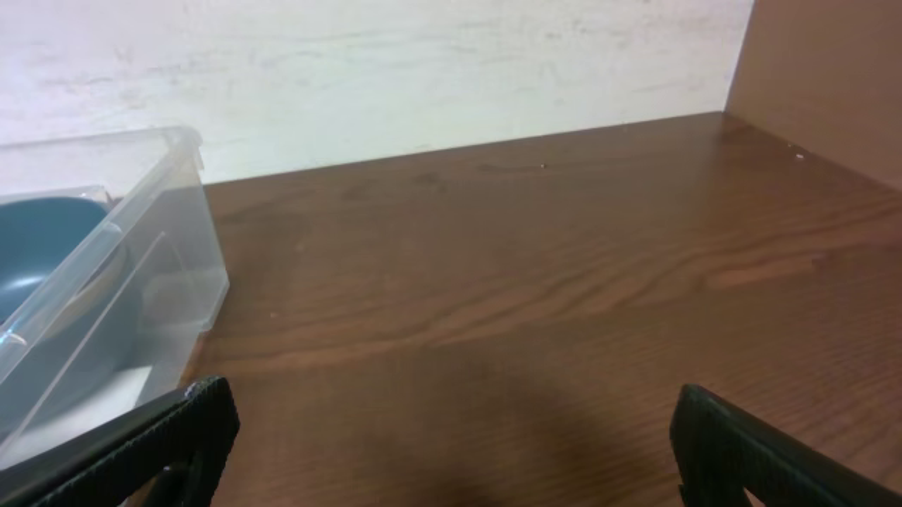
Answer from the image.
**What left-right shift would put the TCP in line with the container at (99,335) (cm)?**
left by 17.7

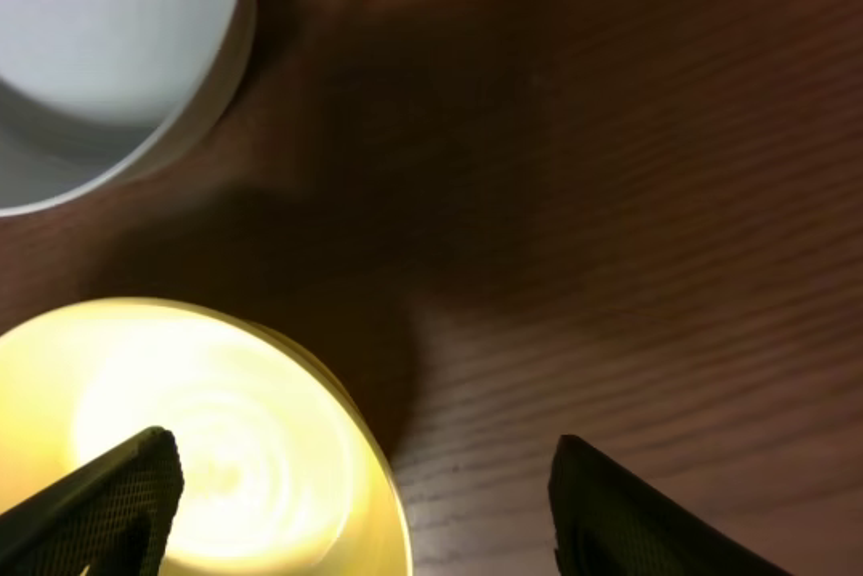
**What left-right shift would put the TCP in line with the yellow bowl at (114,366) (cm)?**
left by 7.4

